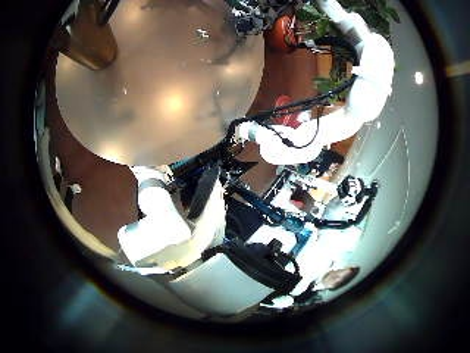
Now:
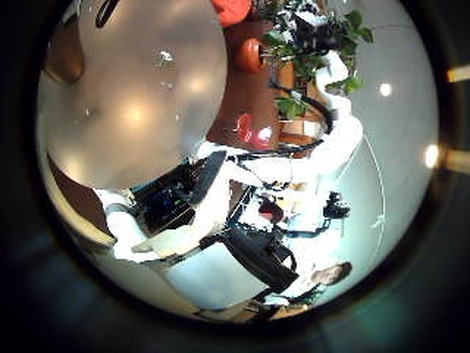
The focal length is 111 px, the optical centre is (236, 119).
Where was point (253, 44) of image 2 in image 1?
[286, 22]
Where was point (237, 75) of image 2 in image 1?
[273, 57]
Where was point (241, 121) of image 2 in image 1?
[280, 103]
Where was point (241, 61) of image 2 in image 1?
[276, 41]
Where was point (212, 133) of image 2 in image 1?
[250, 112]
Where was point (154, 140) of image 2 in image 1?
[195, 115]
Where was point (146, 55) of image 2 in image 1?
[180, 34]
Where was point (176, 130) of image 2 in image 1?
[217, 106]
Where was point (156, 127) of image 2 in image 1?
[196, 102]
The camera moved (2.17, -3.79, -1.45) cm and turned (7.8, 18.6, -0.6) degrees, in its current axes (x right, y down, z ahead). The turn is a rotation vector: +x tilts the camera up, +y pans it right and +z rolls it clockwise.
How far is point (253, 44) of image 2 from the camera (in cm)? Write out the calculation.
In image 1: (286, 22)
Lens distortion: too large to triangulate
Depth: about 156.0 cm
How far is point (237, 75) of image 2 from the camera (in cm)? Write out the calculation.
In image 1: (273, 57)
Lens distortion: too large to triangulate
Depth: about 206.9 cm
